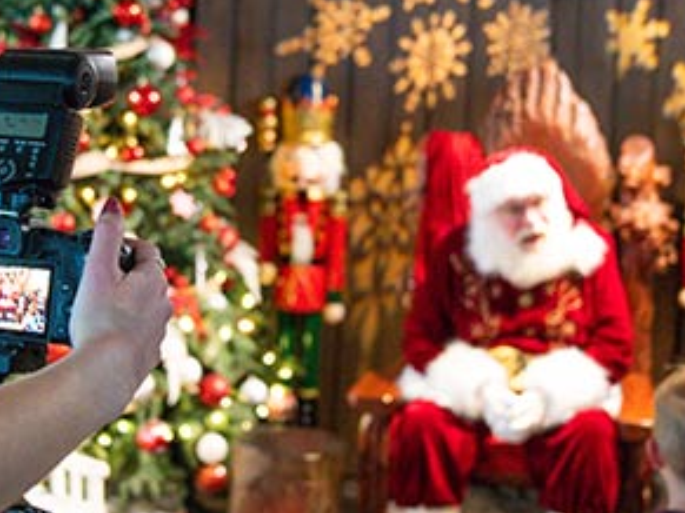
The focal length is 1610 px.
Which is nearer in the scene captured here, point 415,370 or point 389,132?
point 415,370

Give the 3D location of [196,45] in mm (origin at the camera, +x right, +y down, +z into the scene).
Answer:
(-478, -694, 5267)

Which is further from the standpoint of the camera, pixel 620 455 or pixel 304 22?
pixel 304 22

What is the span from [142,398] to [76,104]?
8.92ft

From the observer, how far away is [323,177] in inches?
197

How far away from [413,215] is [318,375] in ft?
2.04

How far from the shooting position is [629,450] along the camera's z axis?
426 cm

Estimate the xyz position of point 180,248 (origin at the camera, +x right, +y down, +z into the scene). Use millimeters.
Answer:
(-456, -22, 4515)

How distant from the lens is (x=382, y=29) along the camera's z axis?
17.6ft

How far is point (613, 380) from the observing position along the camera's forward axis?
4.42 m

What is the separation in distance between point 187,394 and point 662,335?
177 cm

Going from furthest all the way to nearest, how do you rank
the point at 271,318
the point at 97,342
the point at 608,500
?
the point at 271,318 → the point at 608,500 → the point at 97,342

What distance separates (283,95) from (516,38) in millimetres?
791

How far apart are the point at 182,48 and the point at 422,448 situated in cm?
148

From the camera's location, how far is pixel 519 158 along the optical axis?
448 cm

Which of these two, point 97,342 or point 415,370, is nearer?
point 97,342

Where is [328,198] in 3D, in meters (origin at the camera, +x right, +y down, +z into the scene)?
(-0.04, -0.18, 5.05)

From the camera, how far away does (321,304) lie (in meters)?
5.05

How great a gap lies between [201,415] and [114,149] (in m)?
0.79

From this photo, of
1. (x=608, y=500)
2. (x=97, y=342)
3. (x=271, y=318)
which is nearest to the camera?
(x=97, y=342)

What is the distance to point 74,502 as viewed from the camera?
13.7 ft

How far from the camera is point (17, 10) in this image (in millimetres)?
4436

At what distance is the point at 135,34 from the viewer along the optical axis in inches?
176
